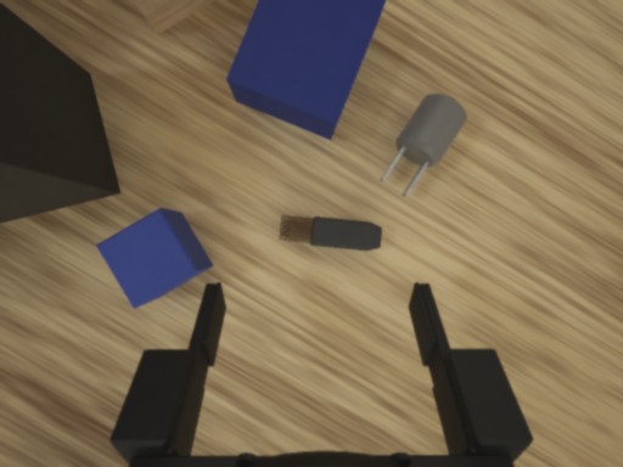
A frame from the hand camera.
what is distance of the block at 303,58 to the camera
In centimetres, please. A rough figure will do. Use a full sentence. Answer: In this image, the depth of the block at 303,58 is roughly 16 cm.
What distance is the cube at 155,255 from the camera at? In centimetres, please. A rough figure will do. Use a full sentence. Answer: The cube at 155,255 has a depth from the camera of 15 cm.
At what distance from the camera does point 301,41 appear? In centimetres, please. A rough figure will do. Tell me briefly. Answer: The camera is separated from point 301,41 by 16 cm.
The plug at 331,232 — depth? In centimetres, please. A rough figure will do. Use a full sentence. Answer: The plug at 331,232 lies at roughly 17 cm from the camera.
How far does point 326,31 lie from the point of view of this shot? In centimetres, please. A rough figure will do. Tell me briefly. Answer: From the lens, point 326,31 is about 16 cm away.
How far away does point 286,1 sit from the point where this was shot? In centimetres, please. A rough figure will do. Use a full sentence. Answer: As far as I can tell, point 286,1 is 16 cm from the camera.
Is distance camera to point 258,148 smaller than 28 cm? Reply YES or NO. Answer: YES
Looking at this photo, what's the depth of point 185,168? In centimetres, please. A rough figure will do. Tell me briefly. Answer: Looking through the camera, point 185,168 is about 18 cm away.
